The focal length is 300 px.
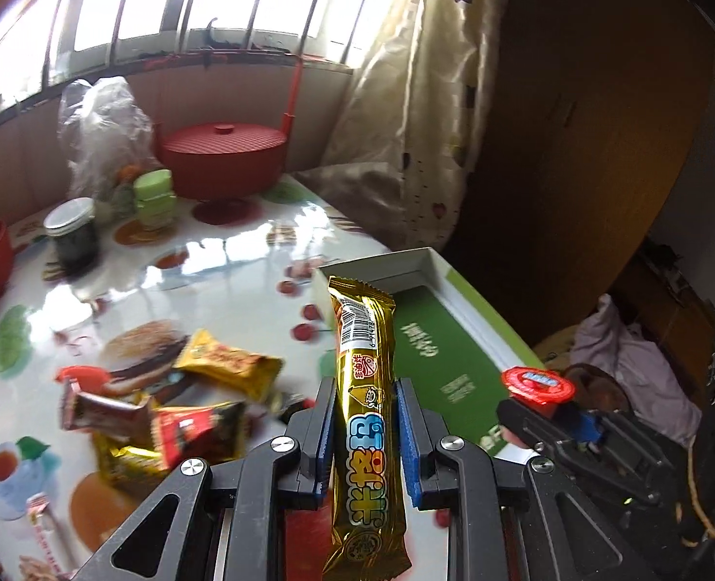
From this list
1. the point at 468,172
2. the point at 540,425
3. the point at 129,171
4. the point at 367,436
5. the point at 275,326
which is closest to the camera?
the point at 367,436

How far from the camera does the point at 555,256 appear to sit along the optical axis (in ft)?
2.542

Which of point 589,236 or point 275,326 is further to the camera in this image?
point 589,236

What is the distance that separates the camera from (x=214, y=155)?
0.347 metres

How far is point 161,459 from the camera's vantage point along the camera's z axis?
0.410 ft

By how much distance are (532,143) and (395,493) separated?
0.938 m

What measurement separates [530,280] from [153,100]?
3.607 feet

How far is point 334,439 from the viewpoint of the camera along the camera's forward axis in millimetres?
92

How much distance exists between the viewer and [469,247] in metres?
0.967

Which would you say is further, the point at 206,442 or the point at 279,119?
the point at 279,119

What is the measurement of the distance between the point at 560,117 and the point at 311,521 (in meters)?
0.999

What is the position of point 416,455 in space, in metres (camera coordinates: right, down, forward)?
(0.016, 0.044, 0.071)

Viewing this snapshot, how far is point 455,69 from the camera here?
0.518 meters

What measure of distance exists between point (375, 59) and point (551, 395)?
789mm

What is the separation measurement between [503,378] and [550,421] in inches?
1.58

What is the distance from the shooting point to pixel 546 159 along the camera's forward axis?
686mm

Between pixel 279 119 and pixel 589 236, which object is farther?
pixel 589 236

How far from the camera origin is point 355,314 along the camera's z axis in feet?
0.419

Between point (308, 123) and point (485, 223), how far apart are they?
2.033 feet

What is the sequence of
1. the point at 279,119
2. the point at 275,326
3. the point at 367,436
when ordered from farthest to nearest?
1. the point at 279,119
2. the point at 275,326
3. the point at 367,436

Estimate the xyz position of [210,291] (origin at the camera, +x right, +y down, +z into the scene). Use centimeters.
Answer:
(-14.1, -0.1, 26.2)

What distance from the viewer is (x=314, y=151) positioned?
71.7cm

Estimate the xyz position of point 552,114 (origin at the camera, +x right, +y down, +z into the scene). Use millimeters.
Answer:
(552, -520, 614)
